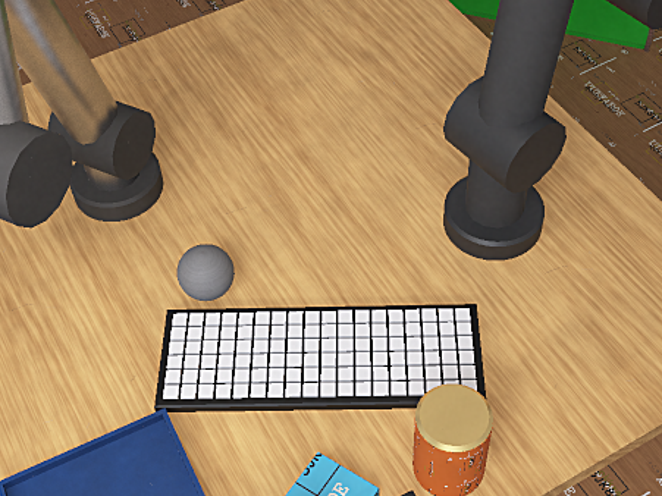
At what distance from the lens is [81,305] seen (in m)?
1.195

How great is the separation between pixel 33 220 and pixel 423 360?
17.81 inches

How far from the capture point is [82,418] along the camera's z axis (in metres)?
1.099

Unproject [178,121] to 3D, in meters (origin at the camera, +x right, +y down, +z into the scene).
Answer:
(-0.209, -0.174, 1.385)

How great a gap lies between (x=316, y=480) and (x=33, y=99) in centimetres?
72.8

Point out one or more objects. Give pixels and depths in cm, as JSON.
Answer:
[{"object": "can", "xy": [451, 440], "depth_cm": 94.3}, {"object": "ball", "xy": [206, 272], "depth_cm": 114.3}]

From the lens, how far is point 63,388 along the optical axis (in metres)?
1.125

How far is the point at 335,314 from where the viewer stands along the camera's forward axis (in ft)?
3.778

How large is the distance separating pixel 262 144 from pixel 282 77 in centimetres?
13.5

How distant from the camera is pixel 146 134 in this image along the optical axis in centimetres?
122.9

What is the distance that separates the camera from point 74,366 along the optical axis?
3.748ft

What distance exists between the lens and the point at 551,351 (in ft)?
3.704

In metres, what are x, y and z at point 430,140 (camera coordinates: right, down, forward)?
(0.133, -0.143, 1.343)

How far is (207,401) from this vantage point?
109.1cm
